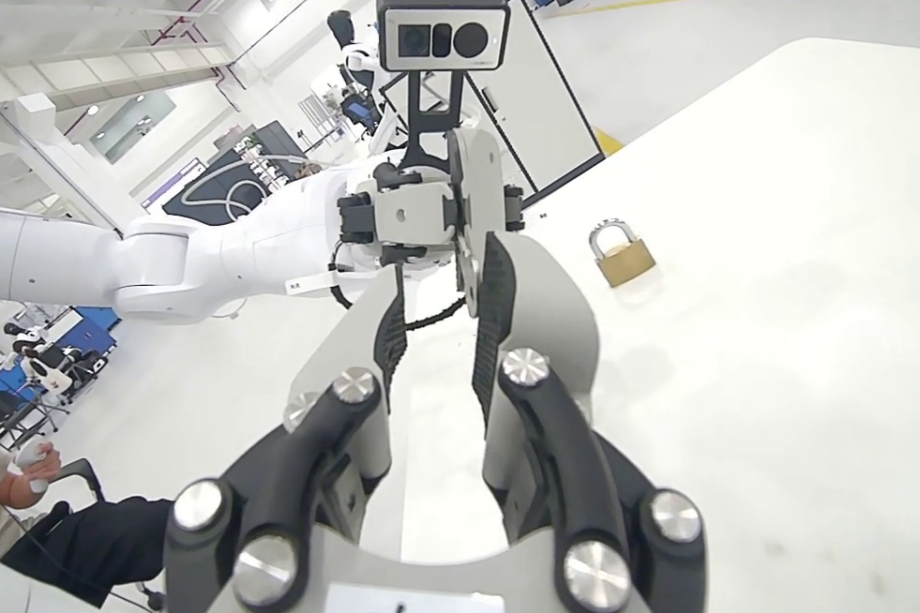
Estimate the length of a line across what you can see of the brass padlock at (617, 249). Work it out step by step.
Actual size ≈ 4.0 cm
Edge pixels: (597, 261), (639, 238)
Apparent size = √((639 − 597)² + (261 − 238)²) = 48 px
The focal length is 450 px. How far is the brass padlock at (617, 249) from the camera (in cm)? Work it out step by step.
Depth = focal length × actual size / apparent size = 450 × 4.0 / 48 = 37.5 cm
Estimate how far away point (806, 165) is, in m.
0.368
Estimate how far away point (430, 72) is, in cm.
24.6
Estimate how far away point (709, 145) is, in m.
0.485
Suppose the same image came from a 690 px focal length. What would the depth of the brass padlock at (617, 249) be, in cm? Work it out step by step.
Depth = focal length × actual size / apparent size = 690 × 4.0 / 48 = 57.5 cm
